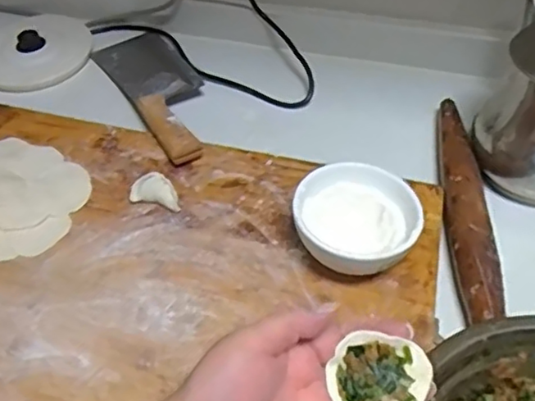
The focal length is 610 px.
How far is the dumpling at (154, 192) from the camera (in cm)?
55.9
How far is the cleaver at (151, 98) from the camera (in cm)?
68.7
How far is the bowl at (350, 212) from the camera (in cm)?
49.1
